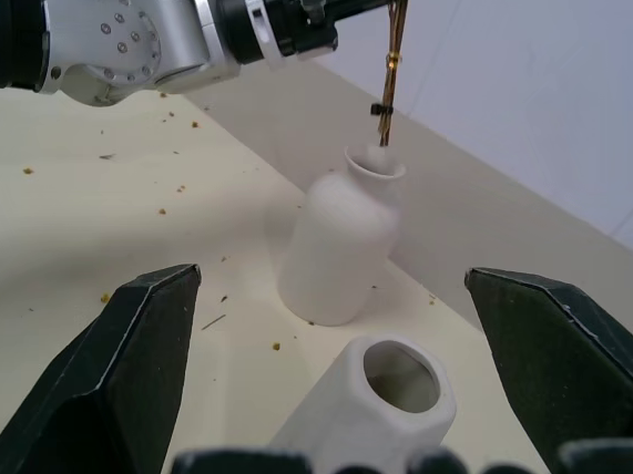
### Is the distance from the camera to the spot at (390, 412) greater than the distance to the spot at (192, 439)? Yes or no?
No.

### distance camera the spot at (370, 215)
A rough figure will do.
0.31 m.

### What's the depth of the spot at (299, 347) in this frame? A rough figure will do.
0.34 m.

### Which is further off, the spot at (266, 155) or the spot at (380, 232)?
The spot at (266, 155).

### I want to know how far the spot at (582, 305) is from the camera. A rough figure will do.
0.07 m.

